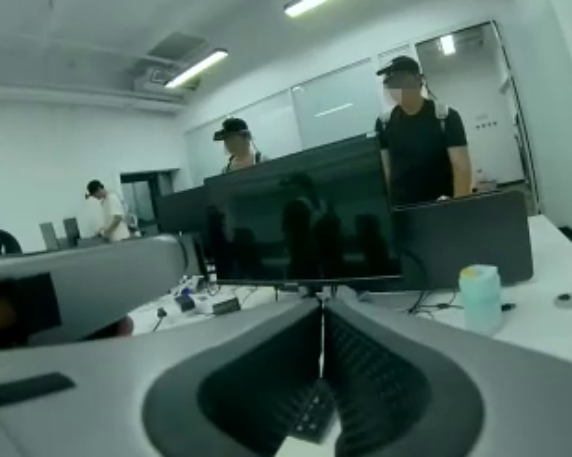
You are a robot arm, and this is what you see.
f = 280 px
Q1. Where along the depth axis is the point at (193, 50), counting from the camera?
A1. 3.796 m.

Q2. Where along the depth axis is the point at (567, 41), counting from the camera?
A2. 0.988 m.

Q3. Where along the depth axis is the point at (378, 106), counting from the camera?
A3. 2.702 m.

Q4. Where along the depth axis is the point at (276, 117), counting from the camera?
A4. 3.458 m.

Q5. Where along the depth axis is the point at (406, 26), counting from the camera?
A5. 2.234 m.

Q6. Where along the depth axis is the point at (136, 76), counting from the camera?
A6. 4.009 m.

